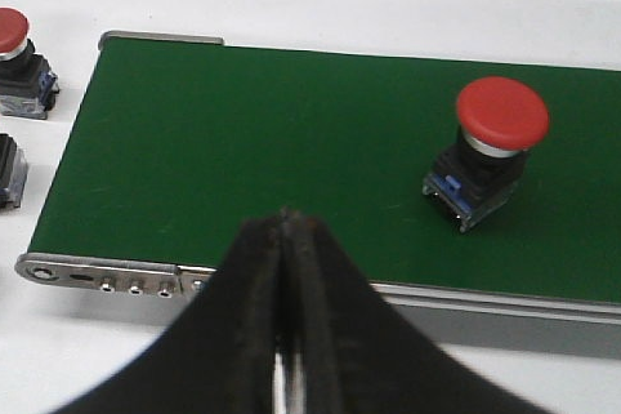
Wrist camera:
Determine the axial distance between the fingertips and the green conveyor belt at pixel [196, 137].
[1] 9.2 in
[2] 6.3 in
[1]
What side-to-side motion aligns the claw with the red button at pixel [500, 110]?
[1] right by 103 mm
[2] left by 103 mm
[1]
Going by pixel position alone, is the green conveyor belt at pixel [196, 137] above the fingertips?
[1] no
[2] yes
[2]
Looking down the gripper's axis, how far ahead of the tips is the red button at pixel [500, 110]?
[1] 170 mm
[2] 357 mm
[1]
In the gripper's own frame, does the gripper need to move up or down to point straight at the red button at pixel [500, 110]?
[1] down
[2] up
[1]
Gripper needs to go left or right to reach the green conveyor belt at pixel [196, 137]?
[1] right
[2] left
[2]
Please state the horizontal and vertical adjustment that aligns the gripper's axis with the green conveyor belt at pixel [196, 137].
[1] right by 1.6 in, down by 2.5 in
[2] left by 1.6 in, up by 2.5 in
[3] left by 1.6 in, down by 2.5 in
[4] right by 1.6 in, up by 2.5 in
[3]
